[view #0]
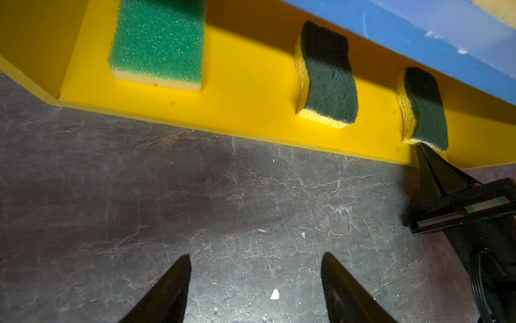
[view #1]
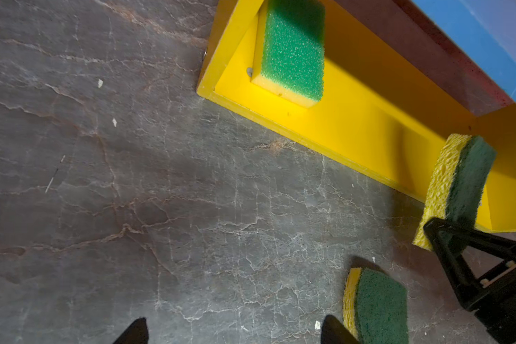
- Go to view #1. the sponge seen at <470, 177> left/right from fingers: right 23.0 centimetres
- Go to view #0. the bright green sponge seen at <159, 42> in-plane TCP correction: left 8.0 centimetres; up 10.2 centimetres
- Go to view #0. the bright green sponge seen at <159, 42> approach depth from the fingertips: 11.3 centimetres
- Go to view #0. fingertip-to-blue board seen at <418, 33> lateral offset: right 6.7 centimetres
